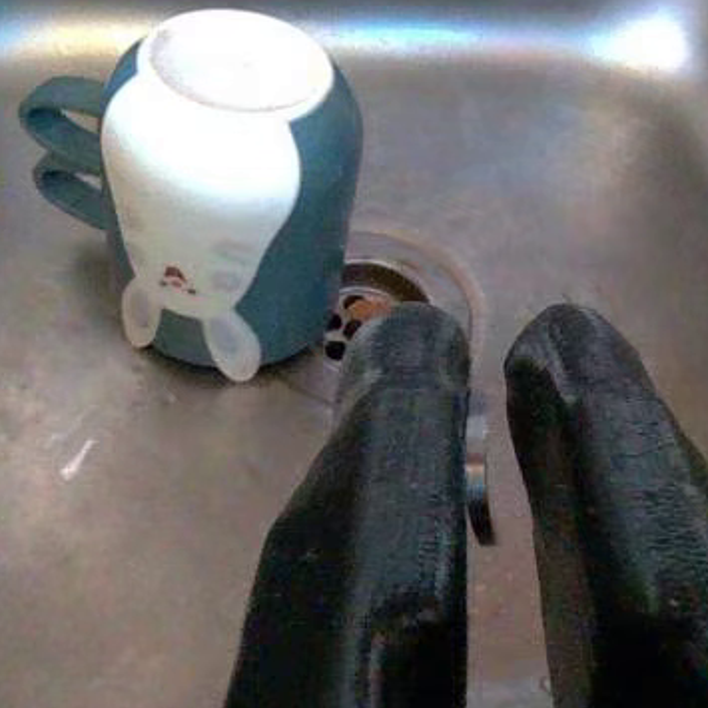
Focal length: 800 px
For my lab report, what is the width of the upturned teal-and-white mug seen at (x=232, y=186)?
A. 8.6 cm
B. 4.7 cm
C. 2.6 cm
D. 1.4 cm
A.

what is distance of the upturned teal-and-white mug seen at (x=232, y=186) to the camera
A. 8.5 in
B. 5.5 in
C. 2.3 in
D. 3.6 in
A.

